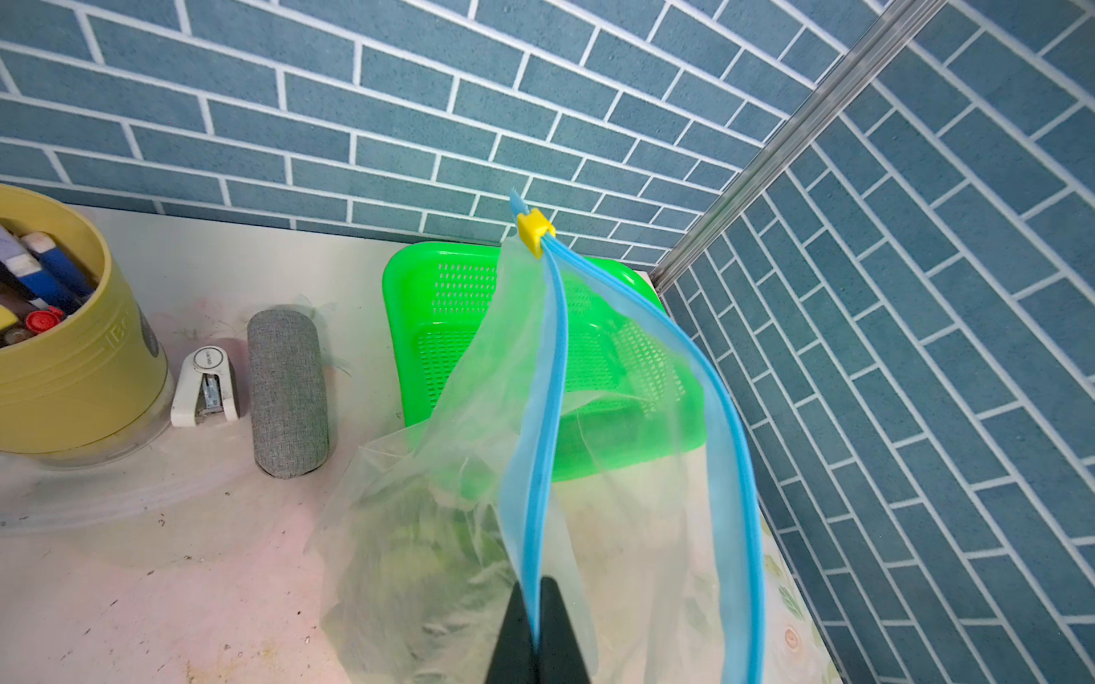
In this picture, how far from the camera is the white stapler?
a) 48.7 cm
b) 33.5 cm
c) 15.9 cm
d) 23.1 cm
b
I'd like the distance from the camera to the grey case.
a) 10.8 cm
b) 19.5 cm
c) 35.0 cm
c
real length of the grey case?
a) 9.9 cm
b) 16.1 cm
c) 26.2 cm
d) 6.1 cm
b
